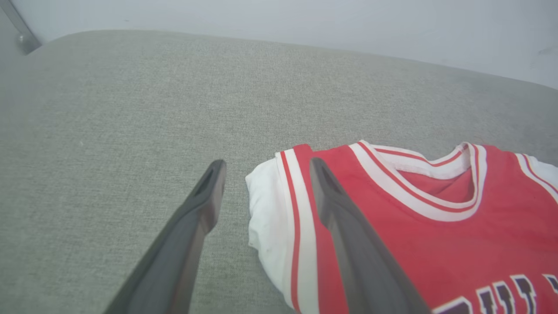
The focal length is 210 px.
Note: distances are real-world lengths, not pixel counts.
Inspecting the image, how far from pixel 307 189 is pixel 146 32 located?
1.232ft

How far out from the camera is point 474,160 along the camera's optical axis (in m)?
0.207

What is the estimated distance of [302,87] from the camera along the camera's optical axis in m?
0.272

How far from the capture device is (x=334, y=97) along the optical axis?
26.5 cm

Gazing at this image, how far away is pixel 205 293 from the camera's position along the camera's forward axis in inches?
5.37

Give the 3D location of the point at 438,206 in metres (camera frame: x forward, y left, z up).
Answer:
(0.172, -0.134, -0.046)

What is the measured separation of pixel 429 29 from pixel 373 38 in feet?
0.441

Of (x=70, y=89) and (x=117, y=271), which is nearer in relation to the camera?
(x=117, y=271)

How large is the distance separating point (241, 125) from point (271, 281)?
5.57 inches

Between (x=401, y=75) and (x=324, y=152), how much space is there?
0.752 feet

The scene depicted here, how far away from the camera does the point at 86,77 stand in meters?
0.248

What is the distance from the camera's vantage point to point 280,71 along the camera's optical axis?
0.952ft

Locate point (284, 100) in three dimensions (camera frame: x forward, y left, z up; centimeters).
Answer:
(25.0, -0.9, 5.8)

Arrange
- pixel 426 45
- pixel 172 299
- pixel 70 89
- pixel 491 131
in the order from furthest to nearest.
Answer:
pixel 426 45 > pixel 491 131 > pixel 70 89 > pixel 172 299

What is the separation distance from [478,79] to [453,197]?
322mm

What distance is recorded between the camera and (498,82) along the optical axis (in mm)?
375

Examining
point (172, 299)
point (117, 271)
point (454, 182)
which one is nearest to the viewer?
point (172, 299)

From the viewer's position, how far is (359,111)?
0.253 metres

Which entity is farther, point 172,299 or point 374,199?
point 374,199

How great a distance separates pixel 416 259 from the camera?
0.140 m

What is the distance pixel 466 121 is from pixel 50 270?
43.5 cm

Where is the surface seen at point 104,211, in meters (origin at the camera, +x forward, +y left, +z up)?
(0.156, 0.129, -0.046)

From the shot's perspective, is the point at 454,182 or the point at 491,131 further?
the point at 491,131
